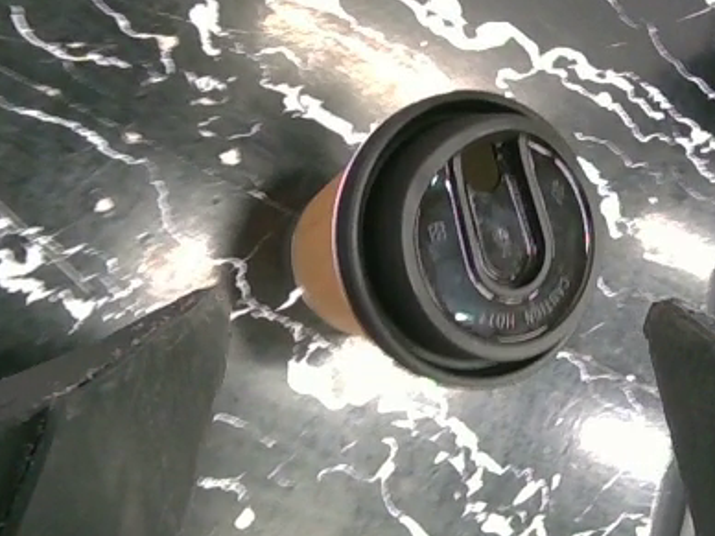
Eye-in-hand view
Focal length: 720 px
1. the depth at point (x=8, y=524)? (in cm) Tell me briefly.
It's roughly 8.0 cm from the lens.
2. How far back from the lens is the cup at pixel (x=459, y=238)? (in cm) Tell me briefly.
The cup at pixel (x=459, y=238) sits about 19.6 cm away.
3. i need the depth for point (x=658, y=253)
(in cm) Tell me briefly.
Roughly 36.4 cm.
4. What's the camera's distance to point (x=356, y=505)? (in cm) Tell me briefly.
Roughly 29.7 cm.
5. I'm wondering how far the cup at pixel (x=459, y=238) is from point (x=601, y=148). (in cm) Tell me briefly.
Close to 19.2 cm.
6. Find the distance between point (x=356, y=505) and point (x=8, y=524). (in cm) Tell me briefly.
Somewhere around 23.1 cm.
